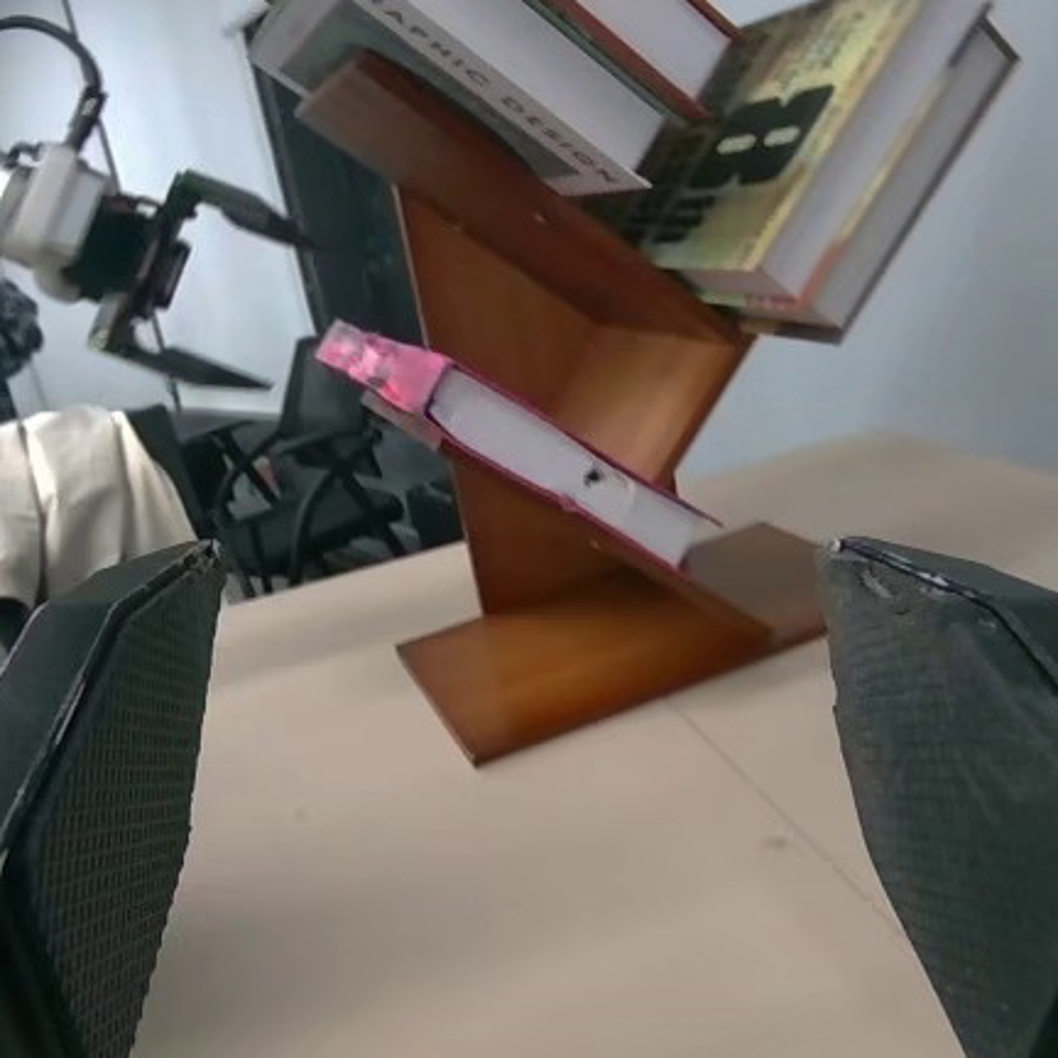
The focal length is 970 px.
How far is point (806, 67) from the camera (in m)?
0.468
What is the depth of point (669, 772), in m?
0.472
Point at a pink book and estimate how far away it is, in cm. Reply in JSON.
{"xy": [427, 395], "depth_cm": 46.7}
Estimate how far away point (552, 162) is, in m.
0.458
